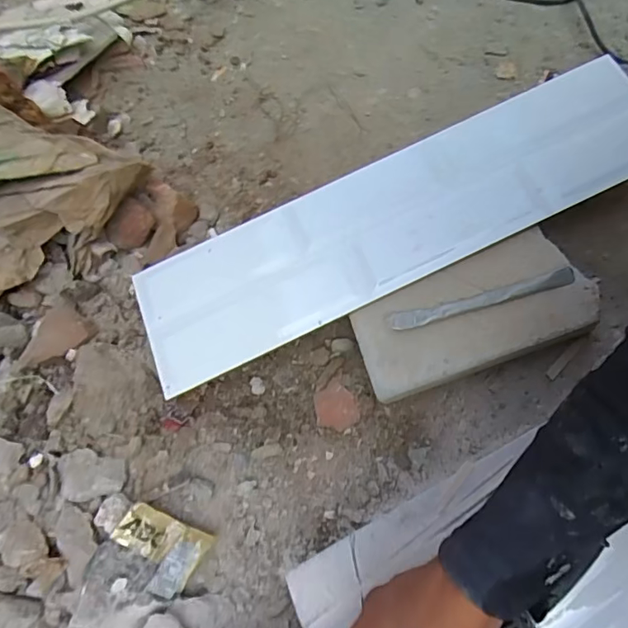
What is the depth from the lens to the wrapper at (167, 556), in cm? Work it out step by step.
Edge pixels: (118, 522), (194, 572)
True size across the view ~ 8.1 cm
Size in pixels = sqrt((194 - 118)**2 + (572 - 522)**2) = 91 px
Focal length ~ 490 px
Depth = focal length * true size / size in pixels = 490 * 8.1 / 91 = 43.6 cm
